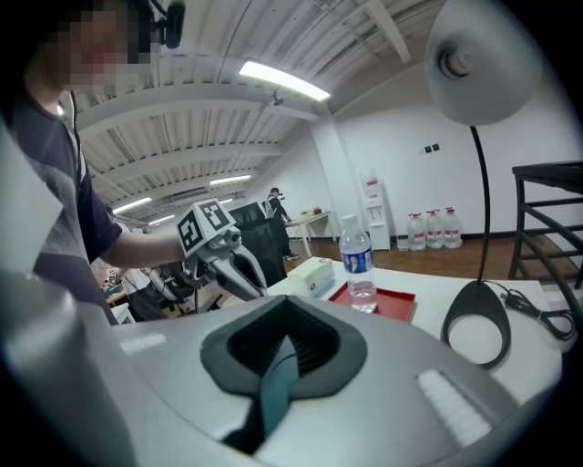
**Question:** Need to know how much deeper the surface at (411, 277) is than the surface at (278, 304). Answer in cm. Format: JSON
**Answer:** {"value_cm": 21.1}

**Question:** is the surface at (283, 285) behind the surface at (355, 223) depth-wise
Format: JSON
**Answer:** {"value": true}

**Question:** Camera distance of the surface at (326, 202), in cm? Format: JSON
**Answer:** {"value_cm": 310.6}

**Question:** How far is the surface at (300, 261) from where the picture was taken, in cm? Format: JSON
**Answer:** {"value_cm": 272.5}

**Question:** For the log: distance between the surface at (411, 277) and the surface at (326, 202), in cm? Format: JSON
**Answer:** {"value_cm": 294.5}

